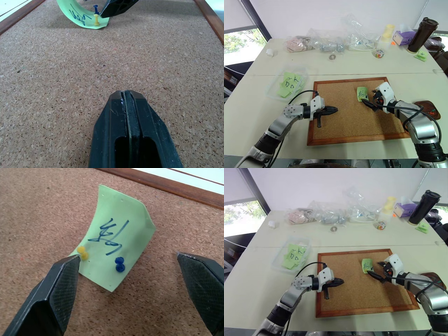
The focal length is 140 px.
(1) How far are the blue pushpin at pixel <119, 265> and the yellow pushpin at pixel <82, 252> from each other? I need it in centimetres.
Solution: 3.2 cm.
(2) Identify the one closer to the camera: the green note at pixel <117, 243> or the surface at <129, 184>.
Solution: The green note at pixel <117, 243>.
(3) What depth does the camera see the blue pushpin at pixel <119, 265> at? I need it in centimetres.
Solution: 10.9 cm.
